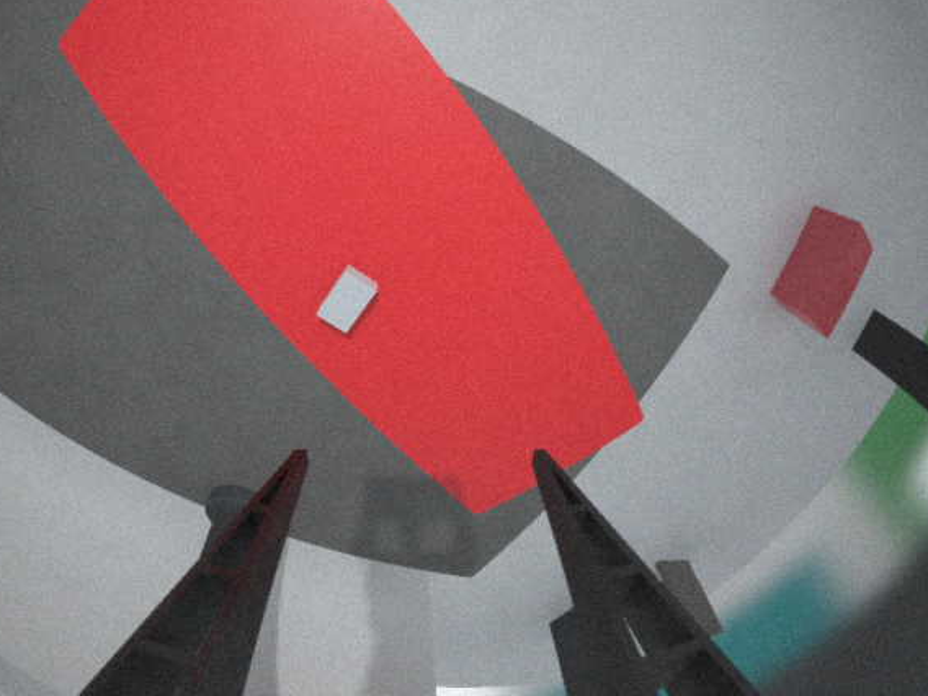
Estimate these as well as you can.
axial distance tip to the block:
21 cm
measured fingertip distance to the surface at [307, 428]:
31 cm
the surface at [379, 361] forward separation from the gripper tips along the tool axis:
23 cm
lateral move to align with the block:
Left 5 cm
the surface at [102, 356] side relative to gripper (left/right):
Left
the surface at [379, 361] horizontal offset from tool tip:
Left 3 cm
